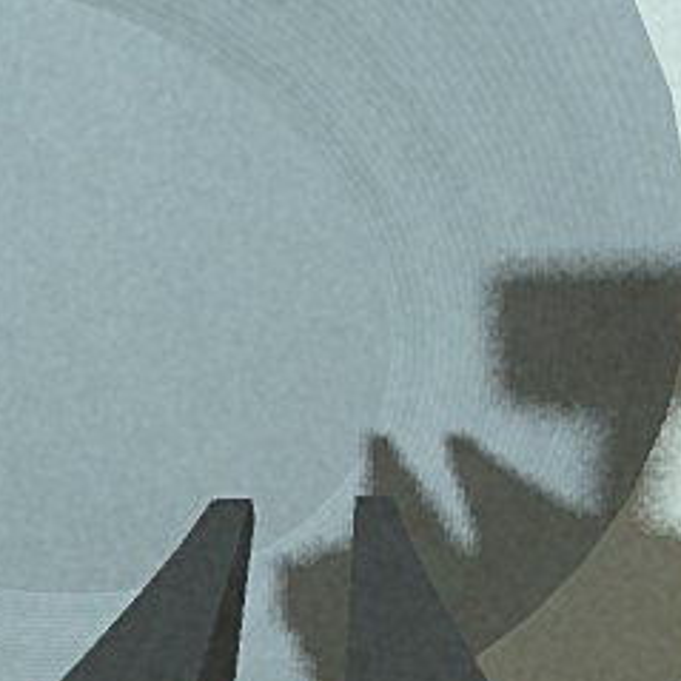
Q: I need to know: is the plate located at (64,121) over 60 mm from the camera? Reply YES or NO.
A: YES
Q: Find the depth of the surface at (183,440). (Unit: millimetres)
A: 162 mm
Q: At what distance from the camera does the surface at (229,403) appear, in millimetres?
A: 156 mm
